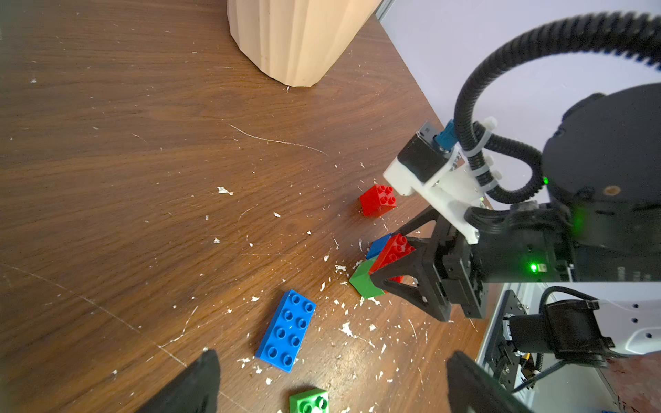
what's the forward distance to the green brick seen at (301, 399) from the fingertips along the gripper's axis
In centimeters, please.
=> 5.5 cm
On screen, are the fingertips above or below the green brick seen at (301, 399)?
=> above
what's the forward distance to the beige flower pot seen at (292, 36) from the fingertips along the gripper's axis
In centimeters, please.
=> 28.4 cm
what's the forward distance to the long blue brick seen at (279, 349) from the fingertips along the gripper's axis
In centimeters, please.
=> 7.5 cm
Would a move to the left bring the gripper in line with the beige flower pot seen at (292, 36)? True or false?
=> true
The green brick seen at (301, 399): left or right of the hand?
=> left
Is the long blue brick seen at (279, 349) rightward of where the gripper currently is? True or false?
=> false
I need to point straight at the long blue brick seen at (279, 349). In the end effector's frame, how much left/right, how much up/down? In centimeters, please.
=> 4.6 cm to the left; 10.2 cm down
